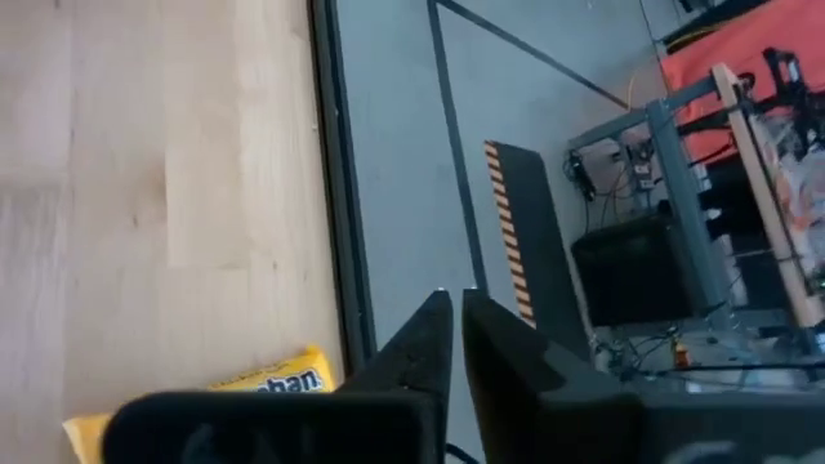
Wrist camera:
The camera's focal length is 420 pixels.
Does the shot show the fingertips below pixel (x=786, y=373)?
No.

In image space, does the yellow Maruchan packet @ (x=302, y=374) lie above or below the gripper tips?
Below.

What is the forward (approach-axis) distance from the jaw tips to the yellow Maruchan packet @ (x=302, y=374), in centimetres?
11.3 centimetres.

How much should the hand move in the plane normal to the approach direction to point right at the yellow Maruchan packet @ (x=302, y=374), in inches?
3.1 inches to the left, then 4.5 inches down.

